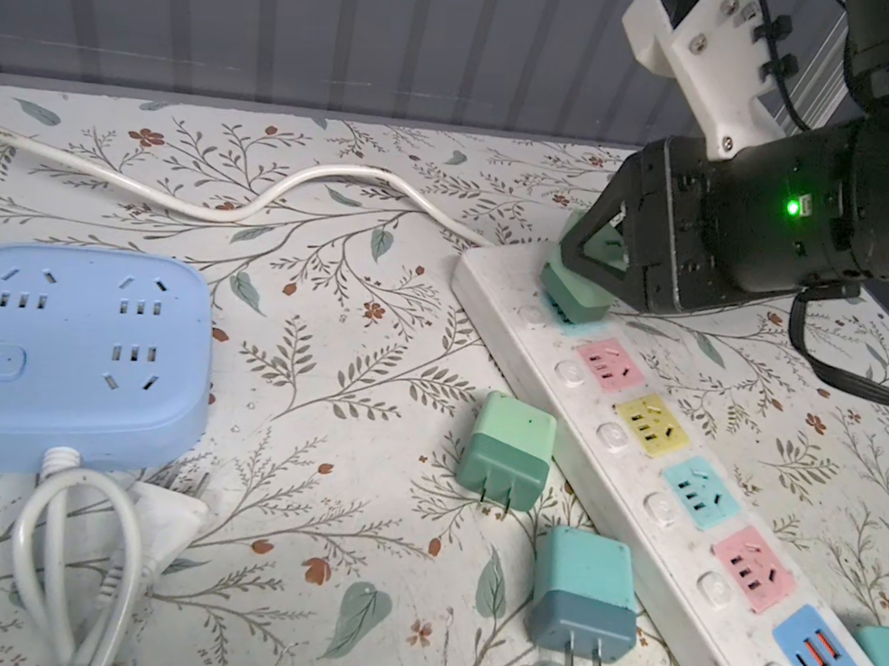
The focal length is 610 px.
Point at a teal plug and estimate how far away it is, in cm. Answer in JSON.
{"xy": [508, 460], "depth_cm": 29.0}
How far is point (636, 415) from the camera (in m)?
0.335
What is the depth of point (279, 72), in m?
0.475
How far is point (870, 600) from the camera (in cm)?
35.0
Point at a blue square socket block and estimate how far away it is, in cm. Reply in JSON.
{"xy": [808, 640], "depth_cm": 28.1}
